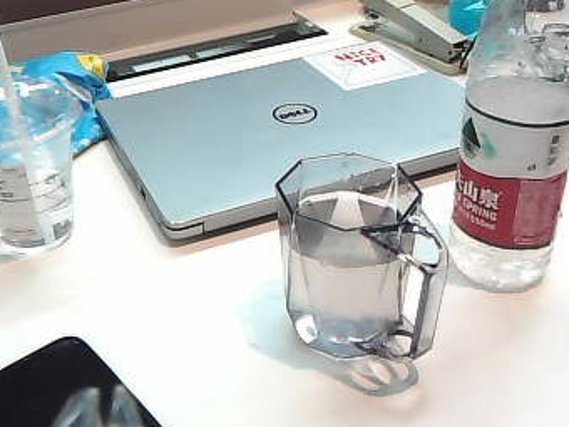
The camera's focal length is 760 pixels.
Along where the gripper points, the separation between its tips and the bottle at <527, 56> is 32.9cm.
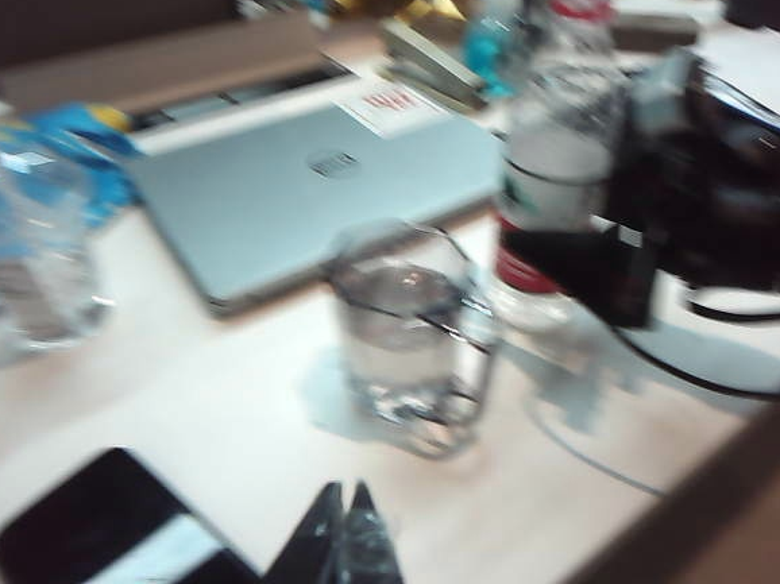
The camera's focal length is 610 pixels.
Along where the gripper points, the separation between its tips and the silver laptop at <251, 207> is 40.5cm.
